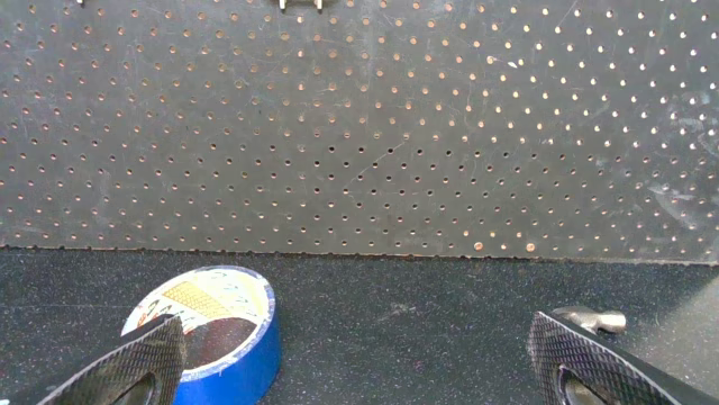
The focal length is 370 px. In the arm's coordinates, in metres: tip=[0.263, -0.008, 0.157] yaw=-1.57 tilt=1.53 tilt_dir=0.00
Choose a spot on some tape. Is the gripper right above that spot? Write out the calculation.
Tape: at (214, 326)
Where the gripper would land: below the picture
Offset right in the picture ≈ -0.106 m
Offset up in the picture ≈ 0.122 m
Picture right, in the arm's axes = (cos(yaw), sin(yaw)) = (cos(-1.57), sin(-1.57)) = (0.001, -1.000)
Picture up, in the arm's axes = (-sin(yaw), cos(yaw)) = (1.000, 0.001)
Move = offset right × picture right + offset up × picture up = -0.106 × (0.001, -1.000) + 0.122 × (1.000, 0.001) = (0.122, 0.106) m
Goal = tip + move = (0.263, -0.008) + (0.122, 0.106) = (0.385, 0.098) m
Length of the move = √(0.122² + 0.106²) = 0.162 m
Lined up (within 0.02 m)? 0.162 ≥ 0.02, so no
